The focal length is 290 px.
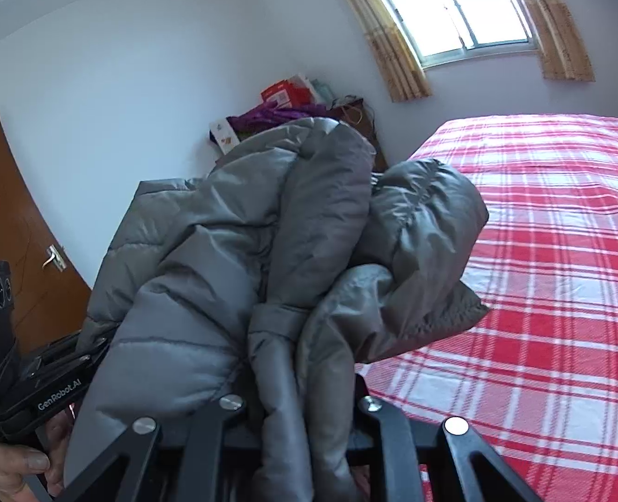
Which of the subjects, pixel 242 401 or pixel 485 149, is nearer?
pixel 242 401

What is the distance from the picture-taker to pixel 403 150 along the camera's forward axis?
2153mm

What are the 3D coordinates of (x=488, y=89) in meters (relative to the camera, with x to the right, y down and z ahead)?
(1.218, -1.125, 1.414)

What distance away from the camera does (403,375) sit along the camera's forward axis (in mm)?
239

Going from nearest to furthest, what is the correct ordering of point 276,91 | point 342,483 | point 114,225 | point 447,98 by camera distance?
point 342,483 < point 114,225 < point 447,98 < point 276,91

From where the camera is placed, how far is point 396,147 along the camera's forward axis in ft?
7.138

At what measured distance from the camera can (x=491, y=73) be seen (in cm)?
132.8

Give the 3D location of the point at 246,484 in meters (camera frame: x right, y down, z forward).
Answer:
(-0.018, 0.071, 0.064)

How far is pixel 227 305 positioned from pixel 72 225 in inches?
67.73

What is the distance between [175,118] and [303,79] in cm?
105.2

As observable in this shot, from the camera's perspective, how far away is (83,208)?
4.105 feet

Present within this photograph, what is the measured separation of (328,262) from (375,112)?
7.722 ft

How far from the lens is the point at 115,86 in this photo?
129.3 cm

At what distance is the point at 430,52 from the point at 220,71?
1564mm

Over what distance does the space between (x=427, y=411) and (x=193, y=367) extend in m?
0.199

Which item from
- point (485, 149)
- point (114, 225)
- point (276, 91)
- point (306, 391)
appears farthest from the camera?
point (276, 91)

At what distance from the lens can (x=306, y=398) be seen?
7.9cm

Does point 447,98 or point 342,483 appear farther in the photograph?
point 447,98

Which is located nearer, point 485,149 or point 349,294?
point 349,294

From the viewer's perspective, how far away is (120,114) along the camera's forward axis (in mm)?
1350

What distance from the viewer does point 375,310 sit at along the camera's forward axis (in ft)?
0.304

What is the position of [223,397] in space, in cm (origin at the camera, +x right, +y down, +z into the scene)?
(-2.6, 4.5, 7.7)

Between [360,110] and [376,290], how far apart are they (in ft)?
7.474
